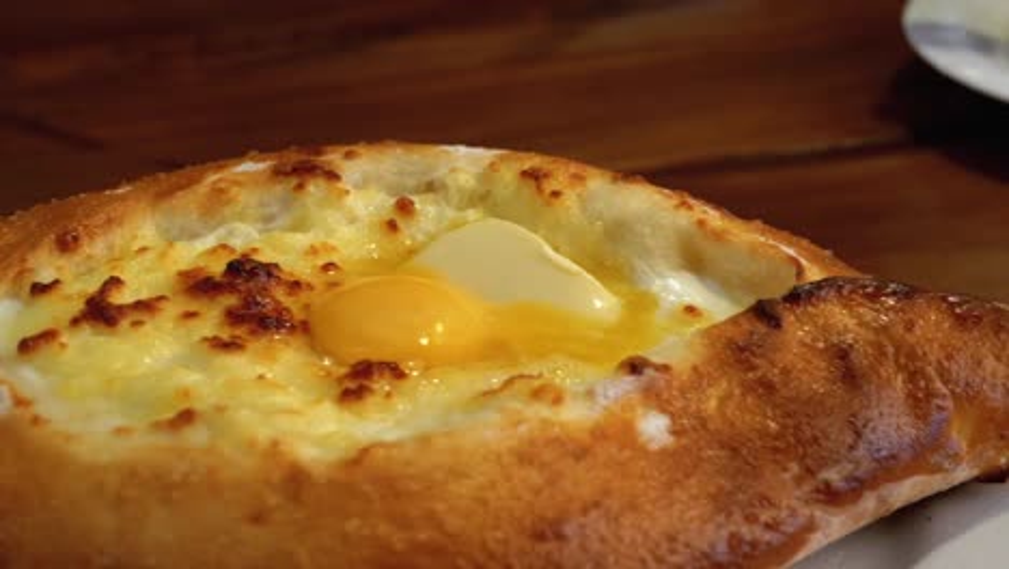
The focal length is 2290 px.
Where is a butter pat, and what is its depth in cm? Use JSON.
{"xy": [516, 270], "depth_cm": 47.1}
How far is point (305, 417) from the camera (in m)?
0.433
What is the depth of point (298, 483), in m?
0.422
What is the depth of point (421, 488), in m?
0.422
